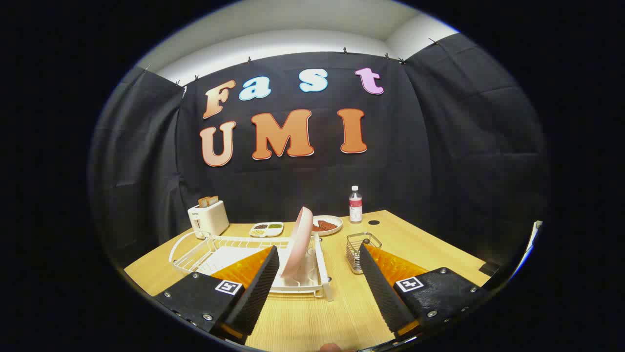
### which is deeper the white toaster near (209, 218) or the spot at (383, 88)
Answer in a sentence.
The spot at (383, 88) is further away.

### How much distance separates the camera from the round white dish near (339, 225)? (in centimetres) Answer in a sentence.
The depth is 65.0 centimetres.

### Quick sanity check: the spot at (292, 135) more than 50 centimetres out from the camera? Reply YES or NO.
YES.

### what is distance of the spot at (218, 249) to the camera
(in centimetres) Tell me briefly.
Estimated at 43.7 centimetres.

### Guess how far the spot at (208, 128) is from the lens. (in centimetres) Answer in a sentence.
That's 76.3 centimetres.

